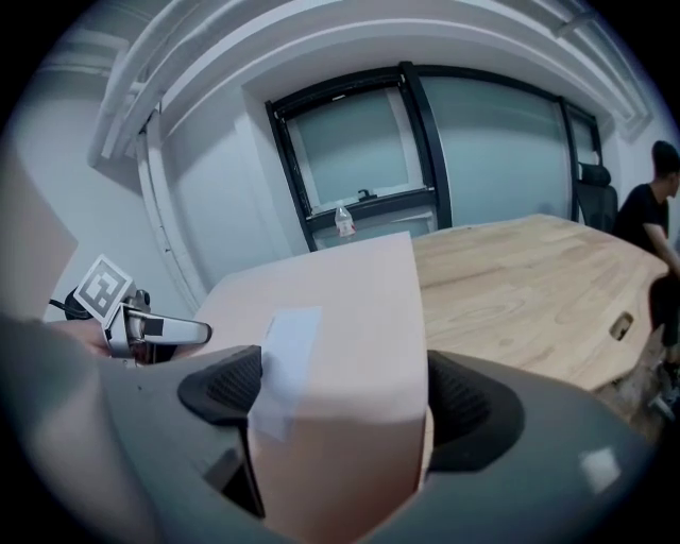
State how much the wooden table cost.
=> Can't tell from the photo.
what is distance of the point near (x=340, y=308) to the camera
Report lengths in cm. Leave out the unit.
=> 9.6
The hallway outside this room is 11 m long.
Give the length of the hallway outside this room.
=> The hallway outside this room is 11 m long.
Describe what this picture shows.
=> A fisheye view shows dark gripper jaws around a pale pinkish box-like object with a light strip on it, beside a wooden table in a white room with dark-framed windows and a person in black at the right.
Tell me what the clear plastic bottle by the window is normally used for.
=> It is normally used for holding a drink such as water.
